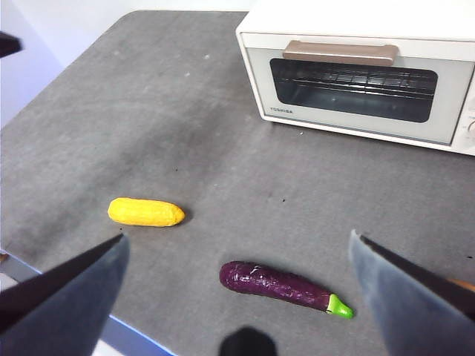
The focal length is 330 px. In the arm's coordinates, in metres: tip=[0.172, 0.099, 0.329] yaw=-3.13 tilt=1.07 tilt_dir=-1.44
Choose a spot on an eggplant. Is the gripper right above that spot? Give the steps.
Eggplant: pixel (243, 277)
Going straight down, the gripper lands: below the picture
Gap right in the picture ≈ -0.056 m
Gap up in the picture ≈ 0.105 m
Picture right, in the arm's axes = (cos(yaw), sin(yaw)) = (cos(-3.13), sin(-3.13)) = (-1.000, -0.012)
Picture up, in the arm's axes = (-sin(yaw), cos(yaw)) = (0.012, -1.000)
Move = gap right × picture right + gap up × picture up = -0.056 × (-1.000, -0.012) + 0.105 × (0.012, -1.000) = (0.057, -0.104) m
Target = tip + move = (0.172, 0.099) + (0.057, -0.104) = (0.229, -0.005) m
Distance to move = √(0.057² + (-0.104)²) = 0.119 m
Lined up (within 0.02 m)? 0.119 ≥ 0.02, so no
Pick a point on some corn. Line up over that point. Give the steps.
Corn: pixel (126, 211)
Going straight down, the gripper lands: below the picture
Gap right in the picture ≈ -0.246 m
Gap up in the picture ≈ 0.229 m
Picture right, in the arm's axes = (cos(yaw), sin(yaw)) = (cos(-3.13), sin(-3.13)) = (-1.000, -0.012)
Picture up, in the arm's axes = (-sin(yaw), cos(yaw)) = (0.012, -1.000)
Move = gap right × picture right + gap up × picture up = -0.246 × (-1.000, -0.012) + 0.229 × (0.012, -1.000) = (0.249, -0.226) m
Target = tip + move = (0.172, 0.099) + (0.249, -0.226) = (0.421, -0.127) m
Distance to move = √(0.249² + (-0.226)²) = 0.336 m
Already lined up (within 0.02 m)? 0.336 ≥ 0.02, so no
